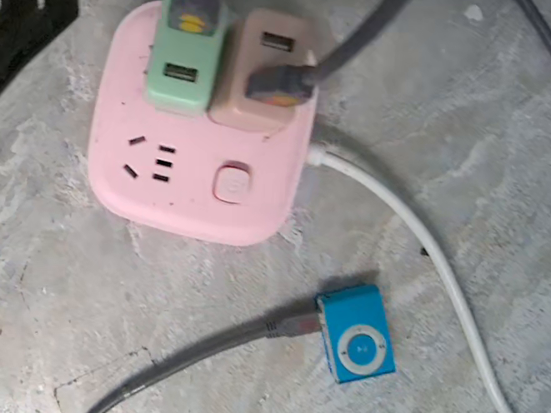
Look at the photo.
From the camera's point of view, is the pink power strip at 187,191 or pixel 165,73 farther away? Measured from the camera, the farther of pixel 165,73 and the pink power strip at 187,191 is the pink power strip at 187,191.
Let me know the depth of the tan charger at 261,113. From where the picture was taken, the tan charger at 261,113 is about 22.1 cm away.
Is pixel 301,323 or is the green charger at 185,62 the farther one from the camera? Of the pair pixel 301,323 and the green charger at 185,62, the one farther out is pixel 301,323.
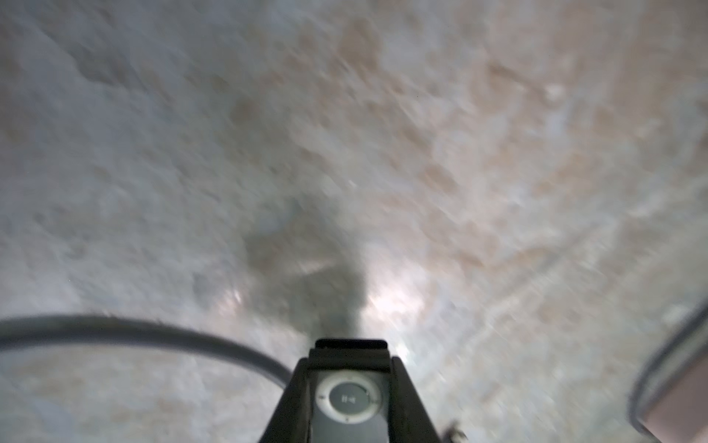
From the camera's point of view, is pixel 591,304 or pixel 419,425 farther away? Measured from the camera, the farther of pixel 419,425 and pixel 591,304 is pixel 591,304.
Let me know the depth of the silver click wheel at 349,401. From where the picture was taken, the silver click wheel at 349,401 is about 7.7 cm away.
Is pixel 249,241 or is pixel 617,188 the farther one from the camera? Of the pair pixel 249,241 and pixel 617,188, the one farther out is pixel 617,188.
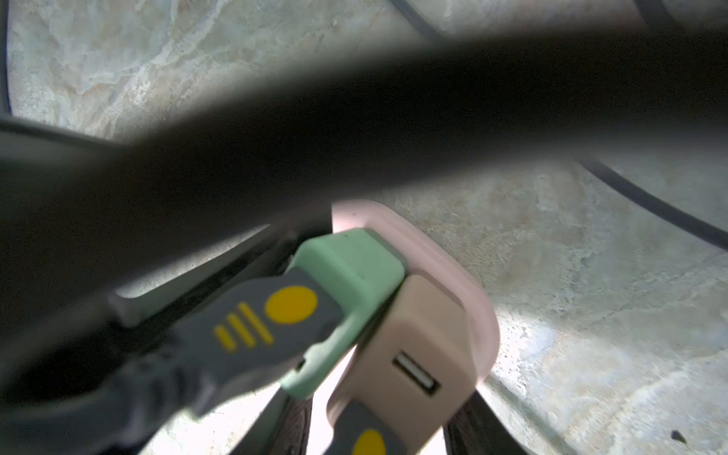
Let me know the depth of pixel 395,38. From where the picture was taken, pixel 395,38 is about 13.6 cm away.
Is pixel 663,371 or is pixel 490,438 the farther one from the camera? Of the pair pixel 663,371 and pixel 490,438, the one farther out is pixel 663,371.
